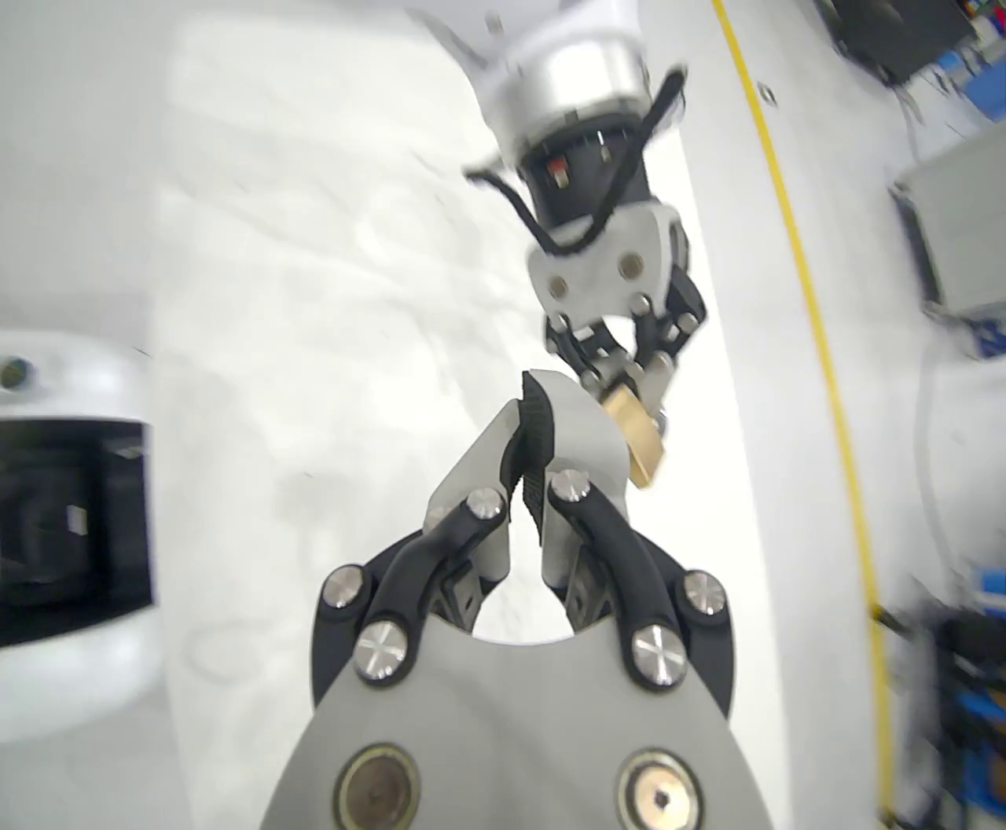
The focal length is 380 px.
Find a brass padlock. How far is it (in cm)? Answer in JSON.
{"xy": [640, 433], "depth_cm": 18.6}
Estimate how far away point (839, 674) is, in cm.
139.9
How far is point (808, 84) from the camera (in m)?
2.291
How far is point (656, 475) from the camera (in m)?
0.417
